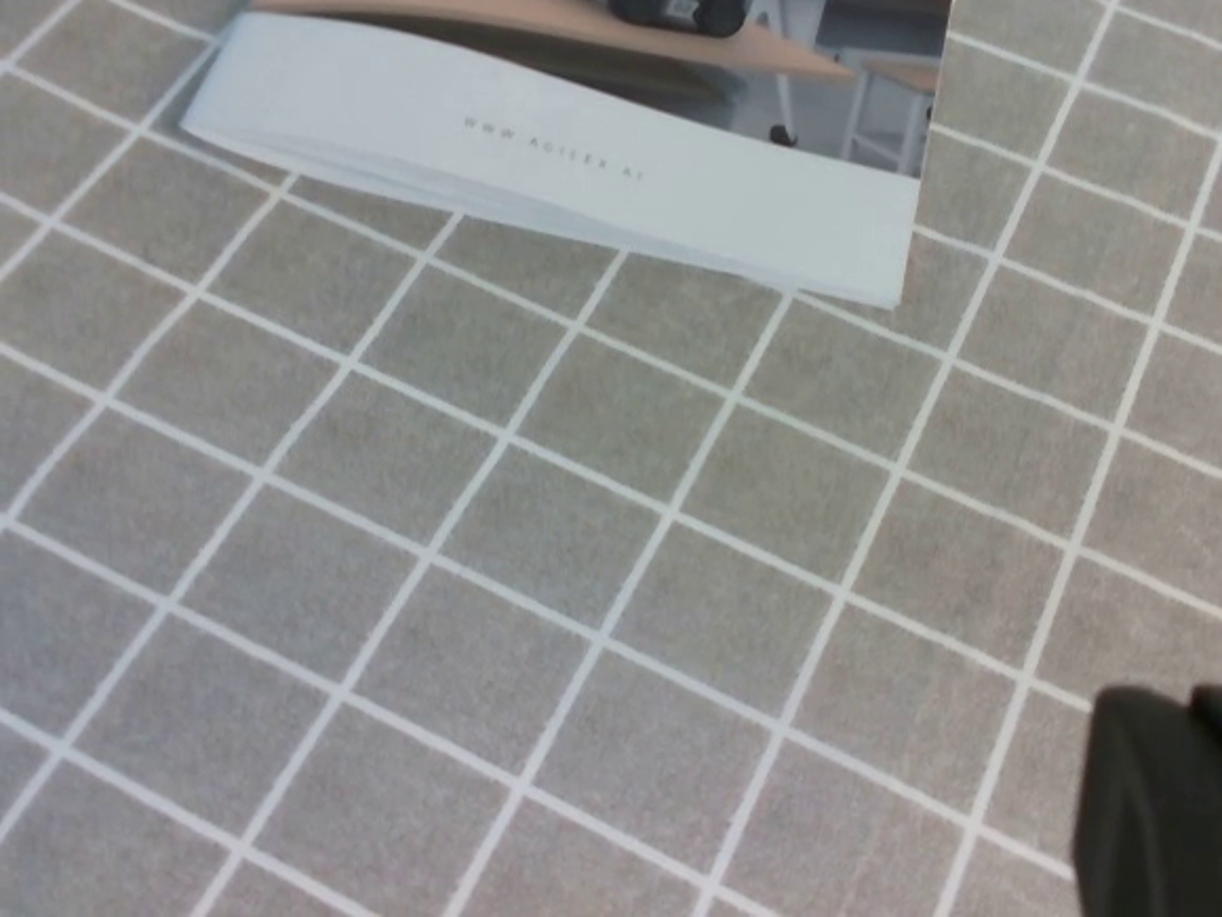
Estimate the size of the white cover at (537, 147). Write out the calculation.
Physical size ≈ 20.8 cm
Edges: (212, 72), (908, 233)
Apparent size = √((908 - 212)² + (233 - 72)²) = 714 px
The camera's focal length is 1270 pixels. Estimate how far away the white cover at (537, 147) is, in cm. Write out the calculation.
Distance = focal length · physical size / apparent size = 1270 · 20.8 / 714 = 37.0 cm
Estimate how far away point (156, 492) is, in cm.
32.4
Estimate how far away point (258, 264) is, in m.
0.36
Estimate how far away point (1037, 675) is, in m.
0.32
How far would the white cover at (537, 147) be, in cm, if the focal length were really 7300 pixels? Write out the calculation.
Distance = focal length · physical size / apparent size = 7300 · 20.8 / 714 = 212.7 cm
